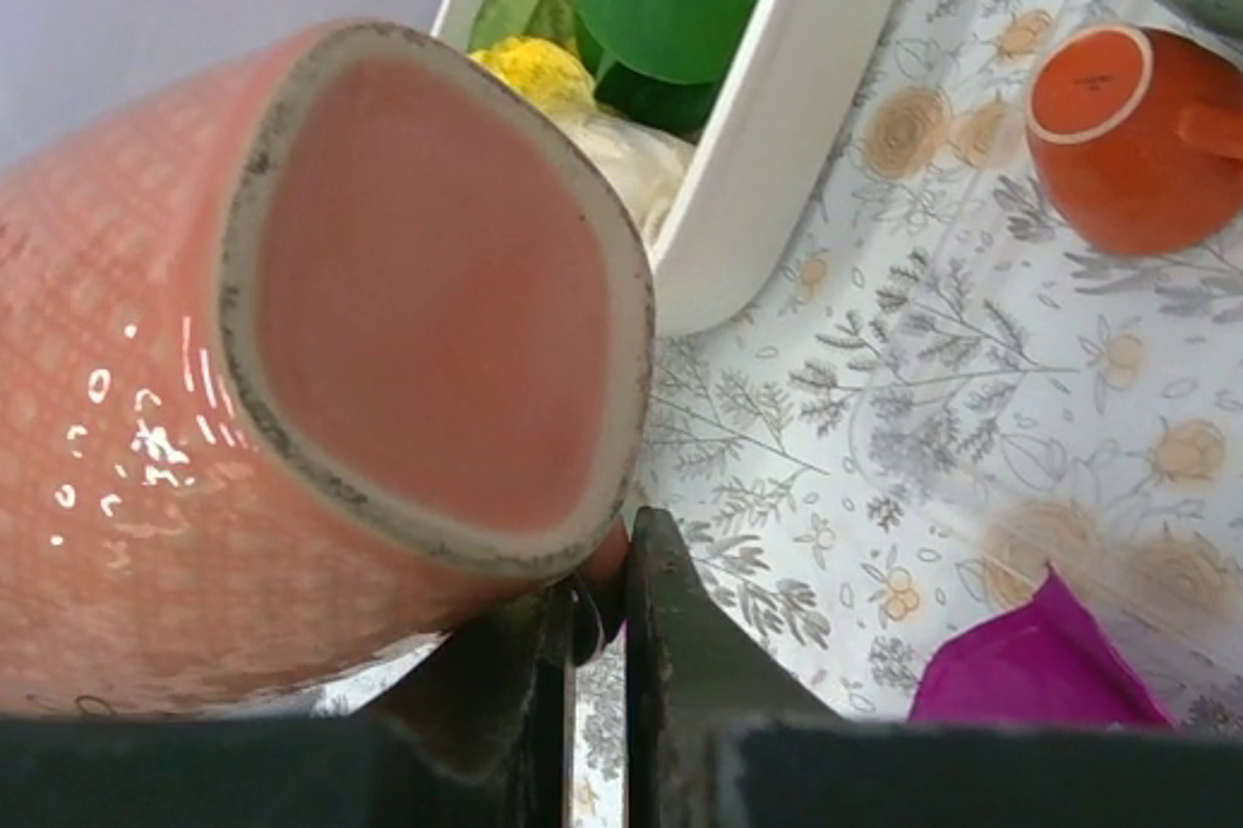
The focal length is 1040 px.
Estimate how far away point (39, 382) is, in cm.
8.3
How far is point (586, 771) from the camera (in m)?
0.093
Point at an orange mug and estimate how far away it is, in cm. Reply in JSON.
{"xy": [1160, 142], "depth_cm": 29.1}
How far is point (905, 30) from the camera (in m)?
0.431
